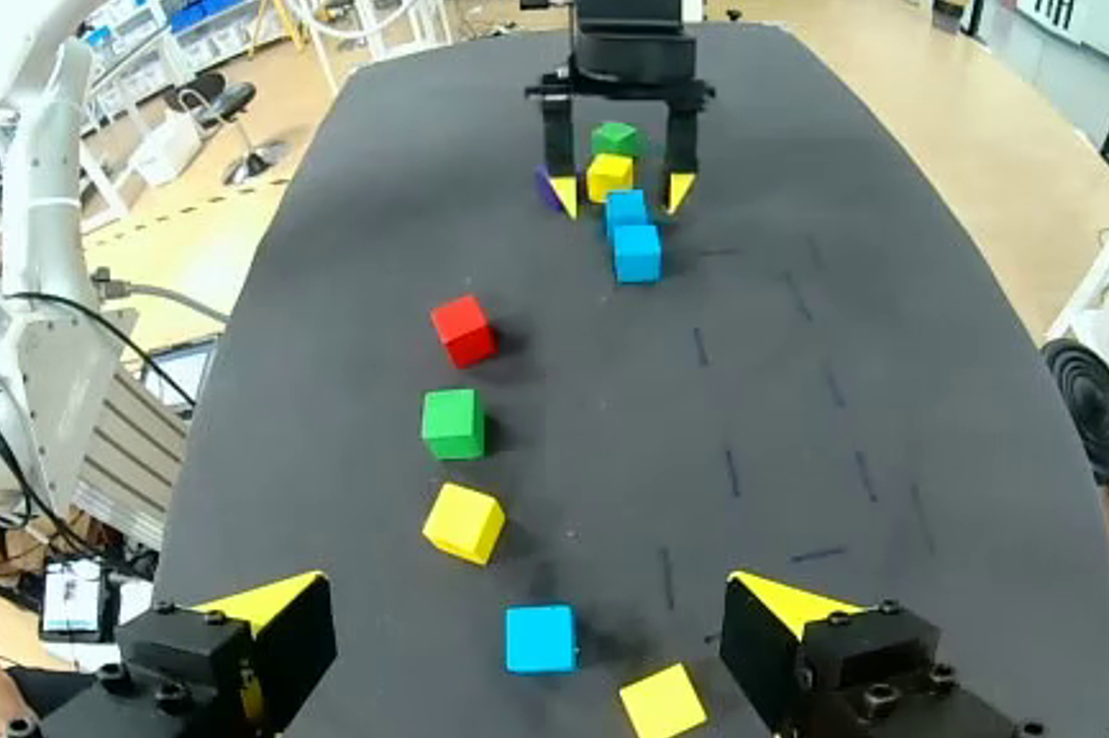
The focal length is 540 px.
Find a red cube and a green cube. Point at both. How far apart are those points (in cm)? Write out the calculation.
Red cube: pixel (459, 321), depth ≈ 33.9 cm
Green cube: pixel (454, 411), depth ≈ 30.3 cm
Gap across the image ≈ 5.6 cm
Depth gap = 33.9 - 30.3 = 3.6 cm
Straight-line distance = √(gap across the image² + depth gap²) = √(5.6² + 3.6²) = 6.7 cm
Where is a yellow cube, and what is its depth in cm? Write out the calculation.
Pixel: (464, 524)
Opposite edges: (451, 554), (478, 493)
Apparent size = √((478 - 451)² + (554 - 493)²) = 67 px
Real size ≈ 3.4 cm
Distance from the camera = focal length × real size / apparent size = 540 × 3.4 / 67 = 27.4 cm
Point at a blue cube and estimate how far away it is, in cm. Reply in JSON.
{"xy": [539, 629], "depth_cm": 23.1}
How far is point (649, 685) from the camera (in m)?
0.219
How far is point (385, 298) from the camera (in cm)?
40.2
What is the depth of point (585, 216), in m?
0.426
